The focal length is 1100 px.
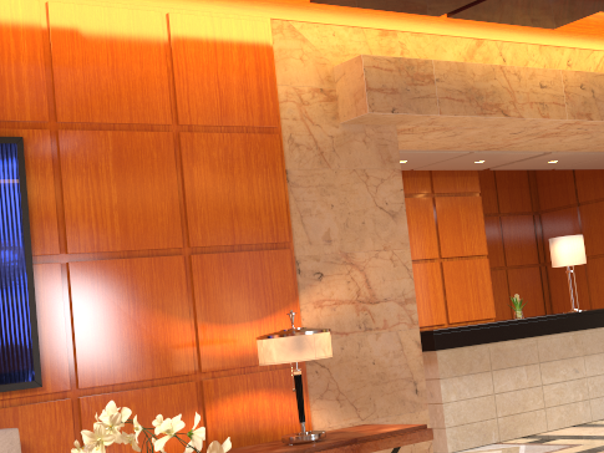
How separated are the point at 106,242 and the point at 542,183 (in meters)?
10.8

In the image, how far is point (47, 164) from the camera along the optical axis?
677 centimetres

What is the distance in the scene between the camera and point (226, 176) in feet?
24.3

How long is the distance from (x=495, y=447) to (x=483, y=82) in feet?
12.1

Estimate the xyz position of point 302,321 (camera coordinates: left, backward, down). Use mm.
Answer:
(-5, -7624, 651)

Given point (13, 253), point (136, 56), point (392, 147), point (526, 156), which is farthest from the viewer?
point (526, 156)

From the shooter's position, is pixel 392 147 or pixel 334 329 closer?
pixel 334 329

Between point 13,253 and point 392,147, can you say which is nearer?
point 13,253

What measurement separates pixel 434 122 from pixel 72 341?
3.21m

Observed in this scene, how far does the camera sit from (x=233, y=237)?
7377 millimetres

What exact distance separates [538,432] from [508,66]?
13.3 feet

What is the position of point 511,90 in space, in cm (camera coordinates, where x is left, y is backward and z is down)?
(-164, -852, -107)

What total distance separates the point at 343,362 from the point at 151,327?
1.48 meters

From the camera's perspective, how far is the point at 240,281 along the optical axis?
290 inches

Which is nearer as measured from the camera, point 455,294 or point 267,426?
point 267,426

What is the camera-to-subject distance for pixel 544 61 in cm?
929

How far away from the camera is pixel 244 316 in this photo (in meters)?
7.34

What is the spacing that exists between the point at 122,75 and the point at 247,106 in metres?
0.89

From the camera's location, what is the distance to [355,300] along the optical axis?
25.9 ft

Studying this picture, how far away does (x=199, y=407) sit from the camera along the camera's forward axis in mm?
7108

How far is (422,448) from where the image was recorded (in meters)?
8.03

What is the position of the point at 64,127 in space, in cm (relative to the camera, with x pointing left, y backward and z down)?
(143, -688, -60)

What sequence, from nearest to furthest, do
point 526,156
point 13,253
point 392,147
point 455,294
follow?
point 13,253 → point 392,147 → point 526,156 → point 455,294
